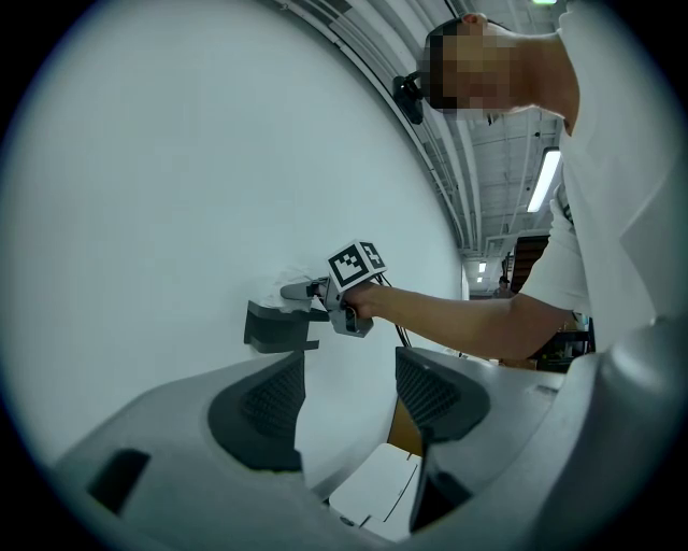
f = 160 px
A string stretched from the point at (x=344, y=311) to the point at (x=355, y=370) would measure 462 millimeters.
The distance between the lens and the point at (x=360, y=385) is 636 millimeters.
The point at (x=398, y=250) and the point at (x=344, y=311) differ in depth, and the closer of them is the point at (x=344, y=311).
The real-world distance between the point at (x=360, y=385) and the point at (x=228, y=149) is approximately 941 millimeters.
